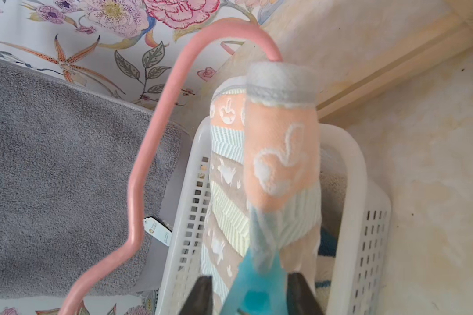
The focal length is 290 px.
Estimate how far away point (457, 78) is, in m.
0.24
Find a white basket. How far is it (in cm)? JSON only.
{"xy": [363, 260], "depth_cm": 19.3}
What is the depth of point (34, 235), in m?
0.49
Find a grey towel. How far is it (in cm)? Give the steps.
Position in the image: (26, 214)
Edges: (3, 298), (61, 81)
Size in pixels = √((61 − 3)² + (298 − 81)²) = 225 px
Actual size ≈ 35.7 cm
Depth = focal length × actual size / size in pixels = 290 × 35.7 / 225 = 46.0 cm
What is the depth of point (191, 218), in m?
0.38
